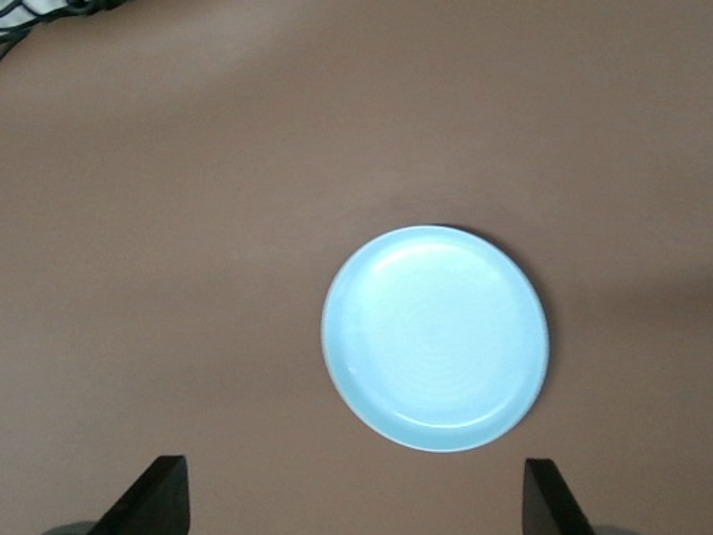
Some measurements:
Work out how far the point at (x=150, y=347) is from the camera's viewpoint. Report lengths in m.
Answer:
The point at (x=150, y=347) sits about 0.586 meters away.
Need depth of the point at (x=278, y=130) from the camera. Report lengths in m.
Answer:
0.503 meters or so.
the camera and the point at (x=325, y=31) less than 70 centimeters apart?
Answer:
yes
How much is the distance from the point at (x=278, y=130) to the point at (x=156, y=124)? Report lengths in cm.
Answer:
Best guess: 13.2 centimeters.
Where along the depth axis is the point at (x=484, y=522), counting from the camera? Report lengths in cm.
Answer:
47.1 centimeters, roughly.
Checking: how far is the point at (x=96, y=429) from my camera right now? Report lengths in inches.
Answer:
That's 24.7 inches.
